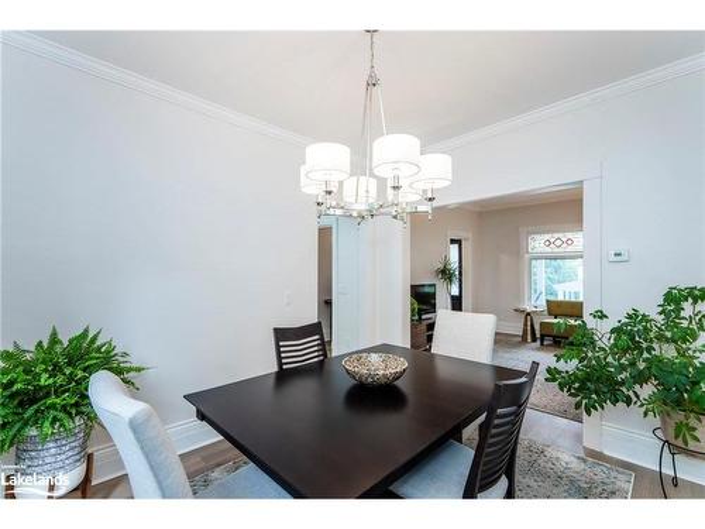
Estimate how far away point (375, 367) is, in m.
1.619
